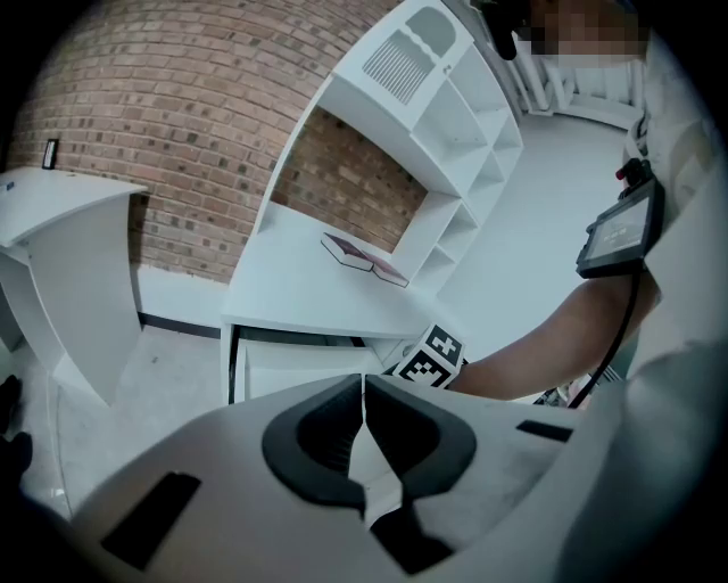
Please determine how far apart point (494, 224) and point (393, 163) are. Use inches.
36.4
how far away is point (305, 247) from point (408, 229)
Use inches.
24.3
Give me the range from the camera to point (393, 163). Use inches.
30.2
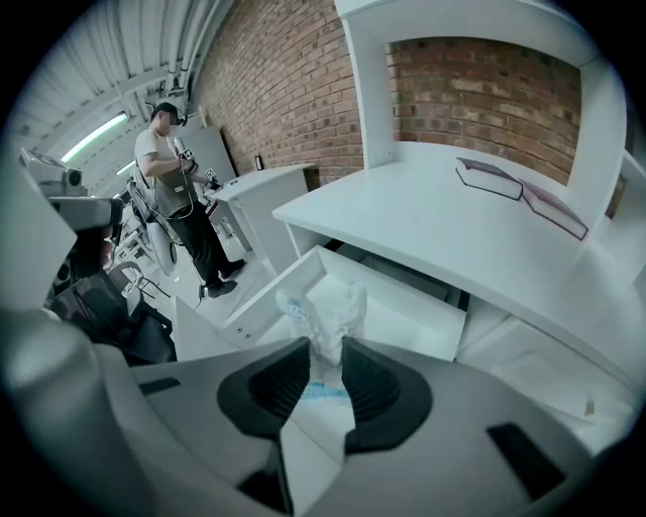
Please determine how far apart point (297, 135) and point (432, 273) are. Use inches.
46.8
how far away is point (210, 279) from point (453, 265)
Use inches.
63.1
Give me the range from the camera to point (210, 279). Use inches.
46.9
